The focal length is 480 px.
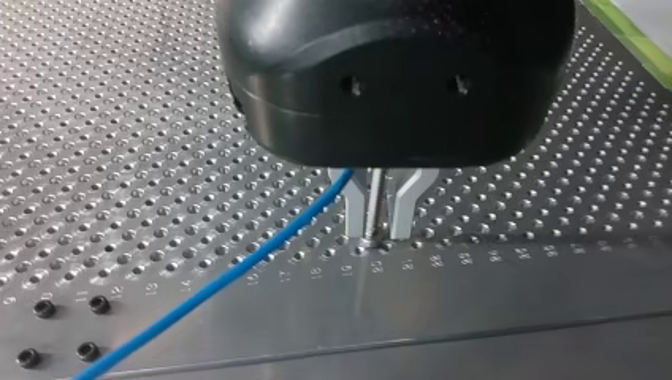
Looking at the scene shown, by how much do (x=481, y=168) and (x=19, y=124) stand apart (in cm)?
37.8

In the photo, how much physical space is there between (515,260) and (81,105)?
0.375 meters

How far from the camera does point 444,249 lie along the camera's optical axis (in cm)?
32.5

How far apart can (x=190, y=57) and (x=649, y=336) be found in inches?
17.57

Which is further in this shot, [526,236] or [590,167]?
[590,167]

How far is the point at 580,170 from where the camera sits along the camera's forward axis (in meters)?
0.388

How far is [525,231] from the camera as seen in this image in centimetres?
33.9

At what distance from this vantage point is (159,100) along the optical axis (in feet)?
1.415

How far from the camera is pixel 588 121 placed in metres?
0.436

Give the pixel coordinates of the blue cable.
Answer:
(222, 285)

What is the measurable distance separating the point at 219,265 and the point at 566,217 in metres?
0.246

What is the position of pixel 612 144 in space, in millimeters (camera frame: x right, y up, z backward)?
(232, 51, -413)

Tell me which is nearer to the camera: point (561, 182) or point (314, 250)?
point (314, 250)

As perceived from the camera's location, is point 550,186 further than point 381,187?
Yes

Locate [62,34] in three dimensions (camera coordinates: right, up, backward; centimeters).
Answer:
(-29.1, 17.9, -50.4)

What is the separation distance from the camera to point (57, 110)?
0.412 m

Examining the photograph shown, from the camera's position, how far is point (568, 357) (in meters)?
0.274

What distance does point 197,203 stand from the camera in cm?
34.4
